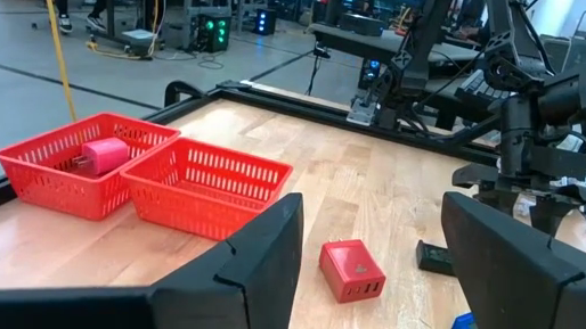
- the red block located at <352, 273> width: 1.9in
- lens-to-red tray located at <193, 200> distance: 13.9in
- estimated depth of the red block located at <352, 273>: 13.4in
